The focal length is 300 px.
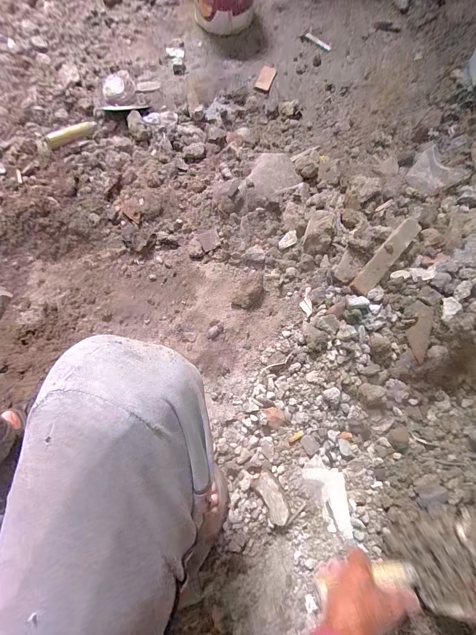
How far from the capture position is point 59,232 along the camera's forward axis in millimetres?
664

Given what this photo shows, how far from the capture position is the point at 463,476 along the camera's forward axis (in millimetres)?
499

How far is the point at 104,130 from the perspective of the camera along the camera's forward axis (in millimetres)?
821

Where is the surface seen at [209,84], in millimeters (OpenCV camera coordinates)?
(-80, -657, 854)

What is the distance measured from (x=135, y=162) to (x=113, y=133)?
0.175 meters

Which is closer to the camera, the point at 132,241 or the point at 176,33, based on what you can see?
the point at 132,241

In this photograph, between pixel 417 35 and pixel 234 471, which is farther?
pixel 417 35

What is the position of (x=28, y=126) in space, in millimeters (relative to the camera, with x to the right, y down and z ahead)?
(-571, -520, 826)

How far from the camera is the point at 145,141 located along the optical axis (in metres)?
0.791

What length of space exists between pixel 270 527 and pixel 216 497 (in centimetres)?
10.0

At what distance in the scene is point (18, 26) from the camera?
1049 mm

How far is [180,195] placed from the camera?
0.679m

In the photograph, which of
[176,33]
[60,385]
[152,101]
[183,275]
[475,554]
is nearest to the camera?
[60,385]

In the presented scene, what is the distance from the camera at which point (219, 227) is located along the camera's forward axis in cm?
64.0

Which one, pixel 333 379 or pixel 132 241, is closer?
pixel 333 379

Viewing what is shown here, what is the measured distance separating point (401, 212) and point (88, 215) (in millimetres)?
710

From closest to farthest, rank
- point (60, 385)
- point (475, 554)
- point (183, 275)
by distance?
point (60, 385) → point (475, 554) → point (183, 275)

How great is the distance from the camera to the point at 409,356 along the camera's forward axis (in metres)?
0.540

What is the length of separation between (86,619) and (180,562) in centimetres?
6.5

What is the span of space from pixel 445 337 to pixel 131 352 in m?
0.546

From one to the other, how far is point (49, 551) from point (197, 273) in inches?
20.17

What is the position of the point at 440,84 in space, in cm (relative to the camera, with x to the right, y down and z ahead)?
(56.6, -64.9, 84.5)

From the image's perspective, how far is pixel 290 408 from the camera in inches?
20.80
